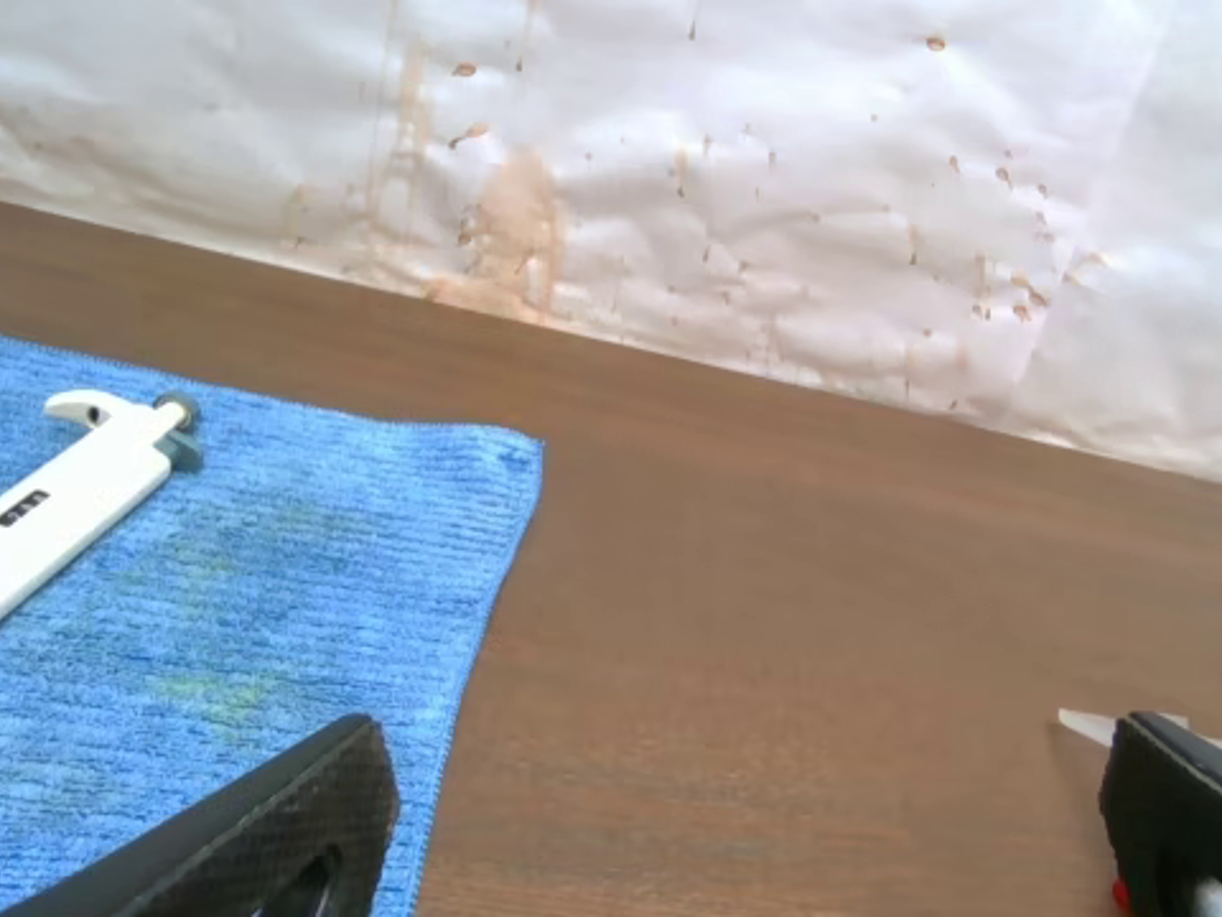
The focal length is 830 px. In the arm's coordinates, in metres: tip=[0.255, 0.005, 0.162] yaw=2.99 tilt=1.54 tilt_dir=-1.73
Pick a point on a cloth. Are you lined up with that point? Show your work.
Cloth: pixel (314, 635)
Spot straight below the gripper: below the image
Error right in the image ~ -0.127 m
Error up in the image ~ 0.161 m
Image right, in the arm's axes = (cos(yaw), sin(yaw)) = (cos(2.99), sin(2.99)) = (-0.989, 0.151)
Image up, in the arm's axes = (-sin(yaw), cos(yaw)) = (-0.151, -0.989)
Move = error right * image right + error up * image up = -0.127 * (-0.989, 0.151) + 0.161 * (-0.151, -0.989) = (0.101, -0.178) m
Target = tip + move = (0.255, 0.005) + (0.101, -0.178) = (0.356, -0.173) m
Distance to move = sqrt(0.101**2 + (-0.178)**2) = 0.205 m
Lined up (within 0.02 m)? 0.205 >= 0.02, so no
